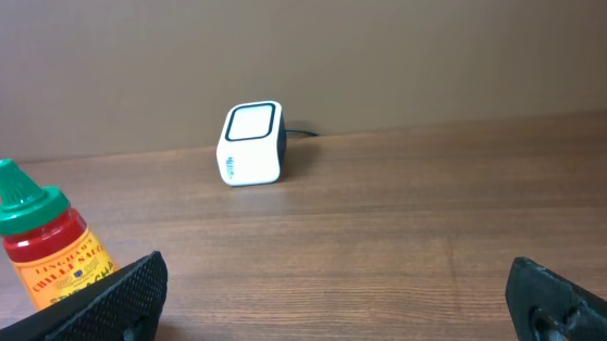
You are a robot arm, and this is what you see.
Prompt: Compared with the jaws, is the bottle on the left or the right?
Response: left

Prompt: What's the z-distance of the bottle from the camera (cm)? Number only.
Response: 23.4

